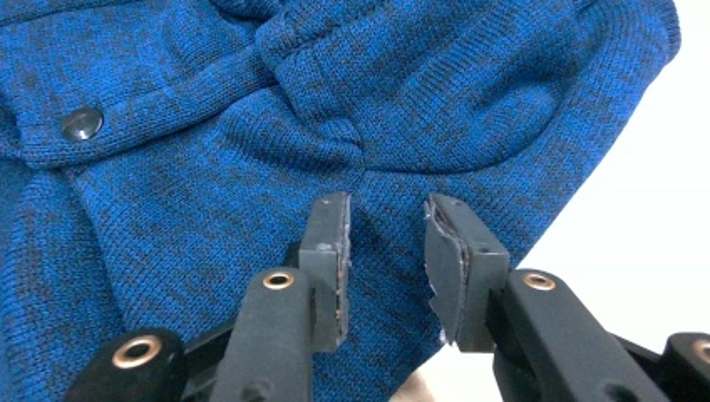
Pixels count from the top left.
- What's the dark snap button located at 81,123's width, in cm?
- Just about 1.1 centimeters.
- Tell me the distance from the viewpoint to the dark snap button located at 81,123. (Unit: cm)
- It's roughly 9.8 centimeters from the lens.
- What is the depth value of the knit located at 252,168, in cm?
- 10.0 centimeters.
